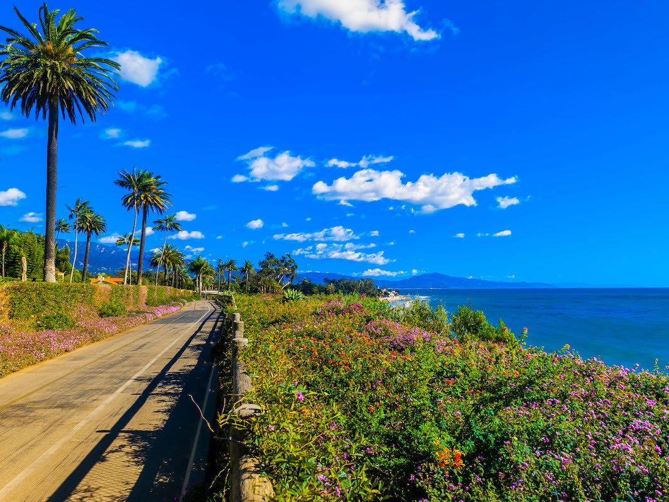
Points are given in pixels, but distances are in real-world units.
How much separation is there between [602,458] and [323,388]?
141 inches

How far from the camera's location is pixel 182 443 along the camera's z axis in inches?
208

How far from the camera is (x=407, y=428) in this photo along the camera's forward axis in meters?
3.75

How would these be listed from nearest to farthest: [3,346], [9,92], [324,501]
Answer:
1. [324,501]
2. [3,346]
3. [9,92]

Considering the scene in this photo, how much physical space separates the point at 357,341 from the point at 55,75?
71.3 ft

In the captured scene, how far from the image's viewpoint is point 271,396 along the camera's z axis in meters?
3.42

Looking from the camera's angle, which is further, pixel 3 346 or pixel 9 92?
pixel 9 92

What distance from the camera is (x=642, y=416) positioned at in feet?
13.9

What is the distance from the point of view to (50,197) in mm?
18348

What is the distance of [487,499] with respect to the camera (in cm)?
269

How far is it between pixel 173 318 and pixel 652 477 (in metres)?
27.4

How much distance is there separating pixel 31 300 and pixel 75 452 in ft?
37.6

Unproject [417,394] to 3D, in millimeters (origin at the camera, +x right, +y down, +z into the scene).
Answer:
(1231, 2110, 4610)

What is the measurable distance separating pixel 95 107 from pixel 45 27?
399cm

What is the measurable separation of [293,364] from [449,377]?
9.71ft

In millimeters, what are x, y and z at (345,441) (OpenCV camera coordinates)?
(131, 2022, 3357)

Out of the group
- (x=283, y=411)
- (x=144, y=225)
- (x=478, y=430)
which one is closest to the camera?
(x=283, y=411)

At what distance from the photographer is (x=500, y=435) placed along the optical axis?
358 centimetres

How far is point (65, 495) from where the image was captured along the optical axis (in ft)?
13.4

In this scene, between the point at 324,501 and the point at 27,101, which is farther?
the point at 27,101

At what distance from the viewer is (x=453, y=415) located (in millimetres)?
4059

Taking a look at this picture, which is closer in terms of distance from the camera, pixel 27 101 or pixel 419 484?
pixel 419 484

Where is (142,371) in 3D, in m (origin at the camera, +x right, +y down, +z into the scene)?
(-5.47, 3.46, 9.45)
